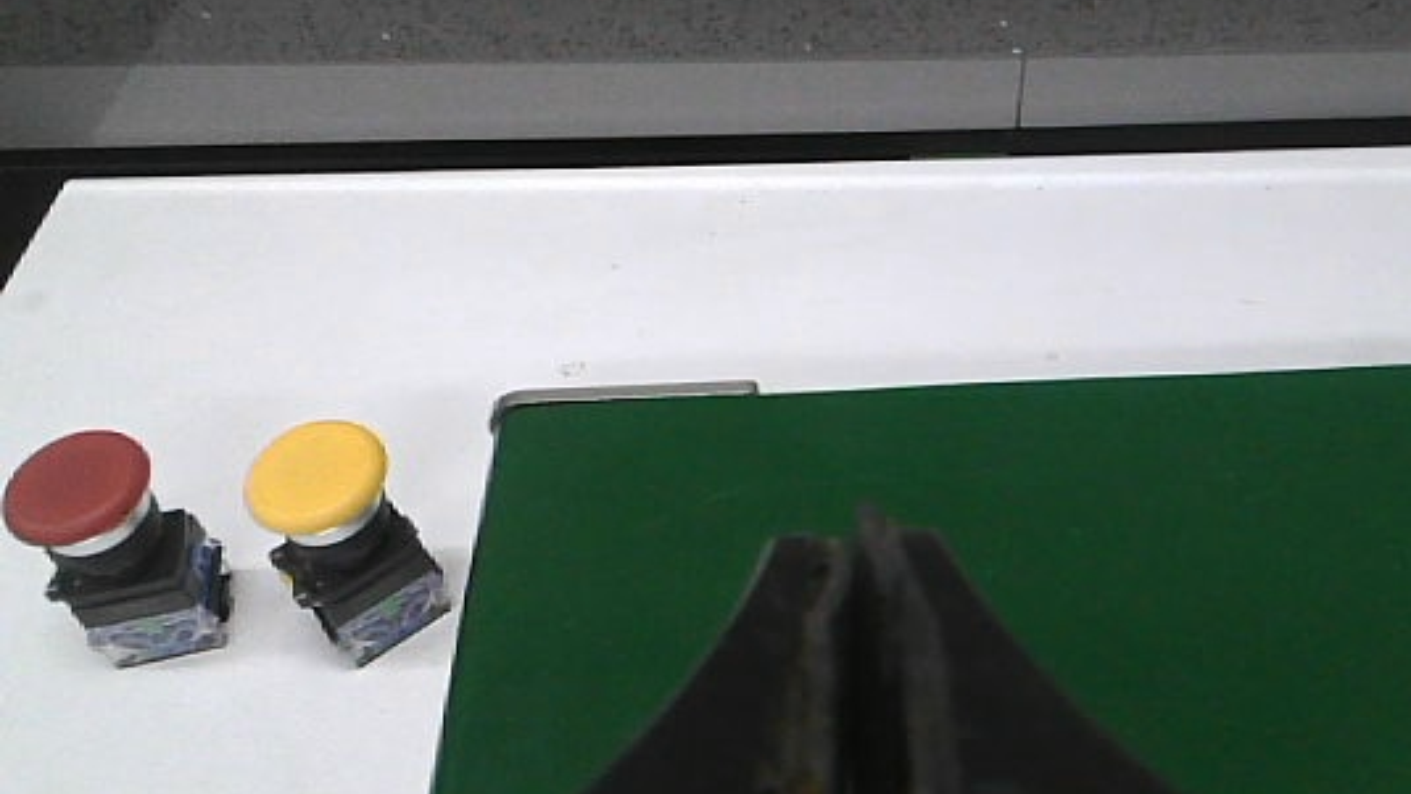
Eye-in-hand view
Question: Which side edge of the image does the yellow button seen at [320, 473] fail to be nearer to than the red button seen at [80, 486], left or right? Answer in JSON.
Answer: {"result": "left"}

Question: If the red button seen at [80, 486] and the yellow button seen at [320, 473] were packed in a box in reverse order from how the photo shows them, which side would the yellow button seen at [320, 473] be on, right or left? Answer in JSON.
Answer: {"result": "left"}

